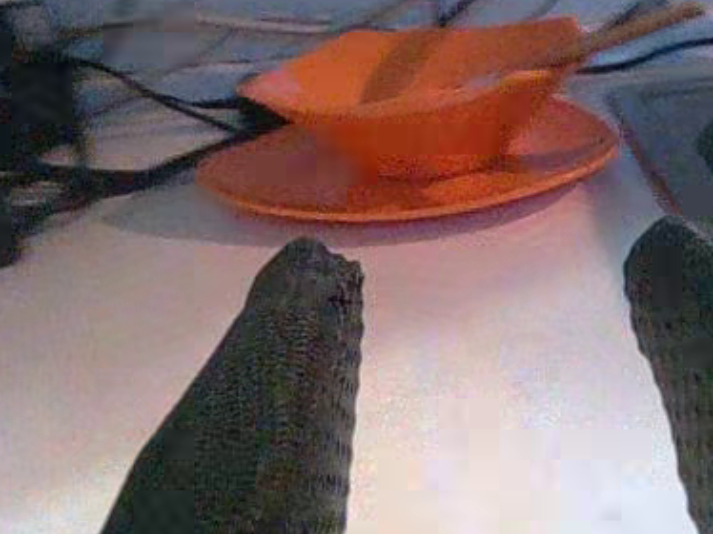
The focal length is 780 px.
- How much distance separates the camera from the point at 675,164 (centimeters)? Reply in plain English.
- In camera coordinates, the point at 675,164 has a depth of 39.4 cm.
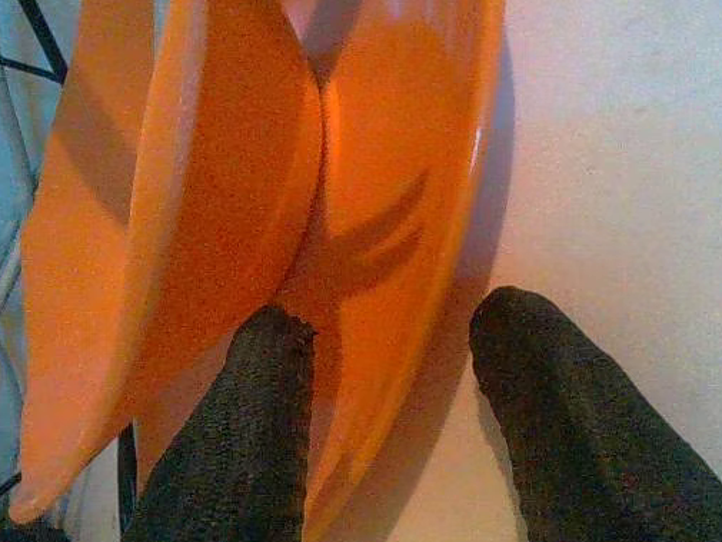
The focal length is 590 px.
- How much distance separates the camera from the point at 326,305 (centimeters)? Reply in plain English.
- In camera coordinates, the point at 326,305 has a depth of 14.4 cm.
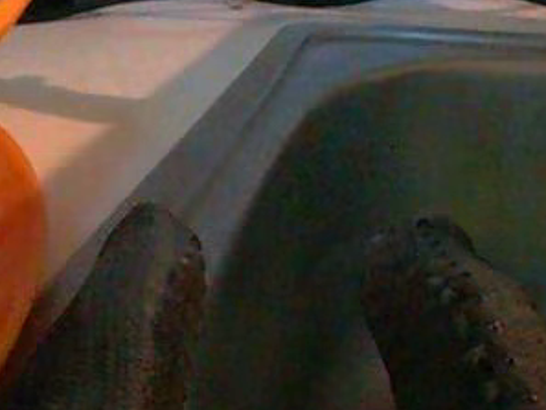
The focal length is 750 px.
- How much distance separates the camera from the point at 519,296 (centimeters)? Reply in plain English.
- In camera coordinates, the point at 519,296 has a depth of 8.1 cm.
